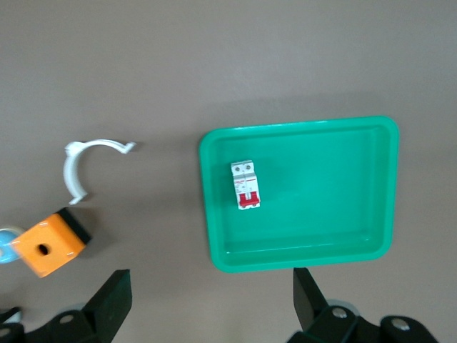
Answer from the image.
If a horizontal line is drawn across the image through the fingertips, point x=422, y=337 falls below it.
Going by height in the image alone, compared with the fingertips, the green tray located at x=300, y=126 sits higher.
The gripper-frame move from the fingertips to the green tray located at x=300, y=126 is 12.9 centimeters right, 10.2 centimeters up and 29.9 centimeters forward.
